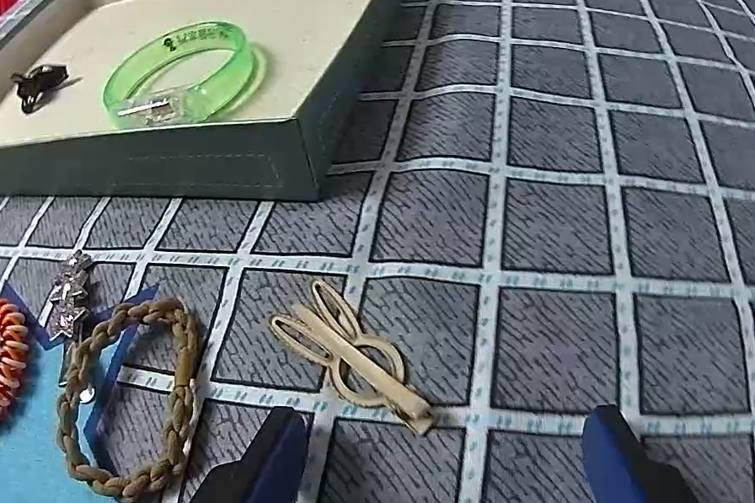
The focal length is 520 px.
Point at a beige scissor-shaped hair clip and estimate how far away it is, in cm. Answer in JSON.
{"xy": [327, 334], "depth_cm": 14.0}
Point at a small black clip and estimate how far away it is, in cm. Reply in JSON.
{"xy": [32, 88], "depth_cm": 21.8}
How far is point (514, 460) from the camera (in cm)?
12.1
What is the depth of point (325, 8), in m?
0.247
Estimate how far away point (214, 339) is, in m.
0.143
